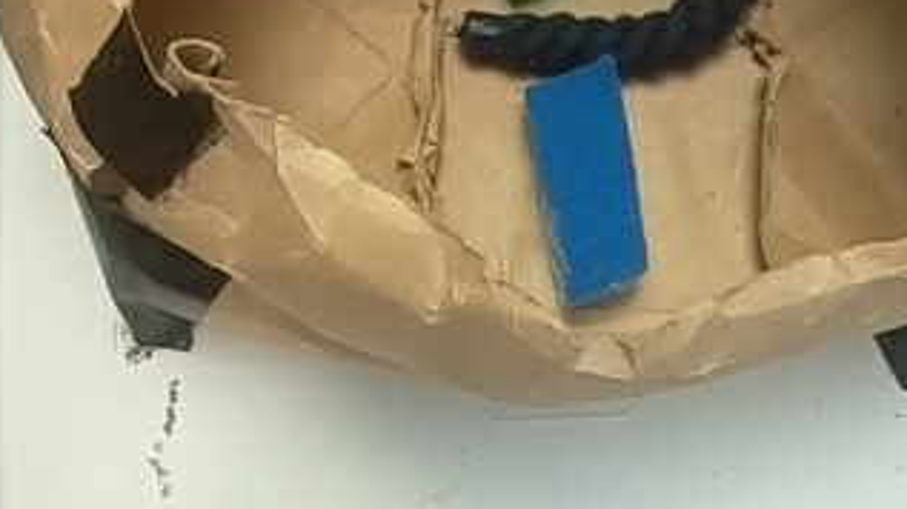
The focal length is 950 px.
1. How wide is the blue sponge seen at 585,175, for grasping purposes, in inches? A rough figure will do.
Maybe 1 in.
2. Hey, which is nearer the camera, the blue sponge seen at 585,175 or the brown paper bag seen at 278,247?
The brown paper bag is in front.
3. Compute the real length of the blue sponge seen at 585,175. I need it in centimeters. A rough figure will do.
7 cm end to end.
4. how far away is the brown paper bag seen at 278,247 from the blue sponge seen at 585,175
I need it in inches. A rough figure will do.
That's roughly 5 in.
